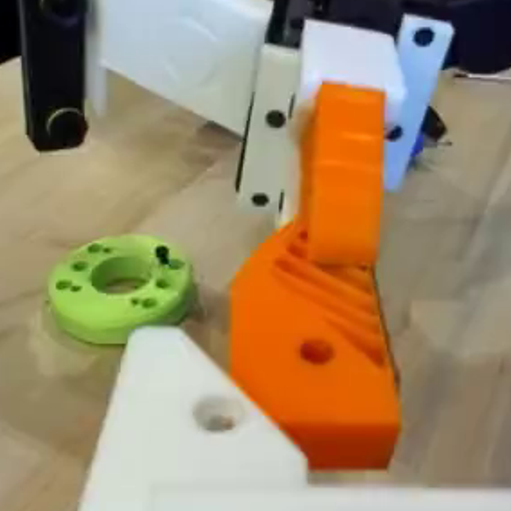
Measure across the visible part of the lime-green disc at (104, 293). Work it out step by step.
Actual size ≈ 8.7 cm
Edges: (52, 313), (189, 262)
Size in the image = √((189 - 52)² + (313 - 262)²) = 146 px
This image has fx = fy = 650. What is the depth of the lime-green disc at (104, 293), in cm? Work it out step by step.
Distance = focal length × actual size / size in the image = 650 × 8.7 / 146 = 38.7 cm
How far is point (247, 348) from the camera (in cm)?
14.8
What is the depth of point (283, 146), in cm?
26.2
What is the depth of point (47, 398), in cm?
35.6
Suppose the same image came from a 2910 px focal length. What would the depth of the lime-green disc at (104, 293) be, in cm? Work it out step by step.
Distance = focal length × actual size / size in the image = 2910 × 8.7 / 146 = 173.4 cm
